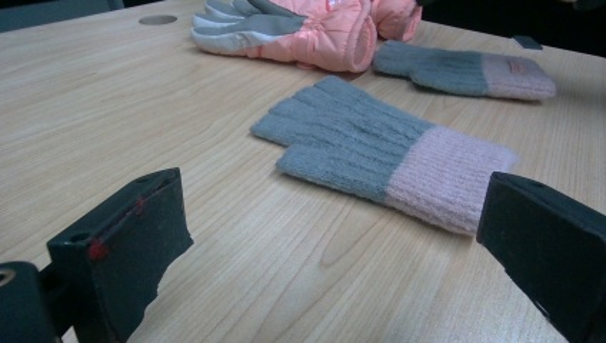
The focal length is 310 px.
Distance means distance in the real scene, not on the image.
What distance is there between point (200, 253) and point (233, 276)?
2.1 centimetres

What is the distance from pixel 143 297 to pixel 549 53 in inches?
18.78

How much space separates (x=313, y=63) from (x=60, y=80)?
23.0 cm

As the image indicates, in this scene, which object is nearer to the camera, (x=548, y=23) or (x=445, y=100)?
(x=445, y=100)

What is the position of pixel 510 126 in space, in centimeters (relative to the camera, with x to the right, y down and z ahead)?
(16.3, -3.6, 24.2)

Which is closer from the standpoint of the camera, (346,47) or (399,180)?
(399,180)

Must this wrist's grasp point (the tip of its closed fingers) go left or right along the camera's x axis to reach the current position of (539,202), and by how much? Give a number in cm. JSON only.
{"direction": "right", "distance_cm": 4.6}

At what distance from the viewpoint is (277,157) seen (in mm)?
202

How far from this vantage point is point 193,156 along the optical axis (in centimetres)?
20.1

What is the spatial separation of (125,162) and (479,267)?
20.8 cm

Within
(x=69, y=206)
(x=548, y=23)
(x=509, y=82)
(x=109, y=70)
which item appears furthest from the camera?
(x=548, y=23)

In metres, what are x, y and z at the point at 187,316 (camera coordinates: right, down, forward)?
(-0.046, 0.058, 0.124)

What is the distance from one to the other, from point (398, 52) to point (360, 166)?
193 mm

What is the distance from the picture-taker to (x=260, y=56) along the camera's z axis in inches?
12.37

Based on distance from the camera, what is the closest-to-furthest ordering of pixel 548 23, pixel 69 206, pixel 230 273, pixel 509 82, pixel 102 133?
pixel 230 273, pixel 69 206, pixel 102 133, pixel 509 82, pixel 548 23

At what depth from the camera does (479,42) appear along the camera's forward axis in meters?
0.388

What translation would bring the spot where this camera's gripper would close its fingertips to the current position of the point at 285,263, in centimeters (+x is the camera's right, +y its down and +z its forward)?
(-1.8, 3.5, 3.0)

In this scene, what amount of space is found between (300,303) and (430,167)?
4.07 inches

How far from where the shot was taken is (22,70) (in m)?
0.290

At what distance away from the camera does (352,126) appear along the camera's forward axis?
0.212m

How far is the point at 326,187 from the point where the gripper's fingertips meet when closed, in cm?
6.9

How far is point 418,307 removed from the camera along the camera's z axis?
130 mm

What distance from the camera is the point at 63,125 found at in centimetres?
22.3

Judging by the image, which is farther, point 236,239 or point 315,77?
point 315,77

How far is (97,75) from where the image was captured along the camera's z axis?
0.287m

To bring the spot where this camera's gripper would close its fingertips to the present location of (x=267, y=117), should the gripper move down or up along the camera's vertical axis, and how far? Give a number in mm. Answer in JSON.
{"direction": "up", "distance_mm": 46}

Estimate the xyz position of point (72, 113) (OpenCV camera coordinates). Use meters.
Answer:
(-0.177, -0.045, 0.236)
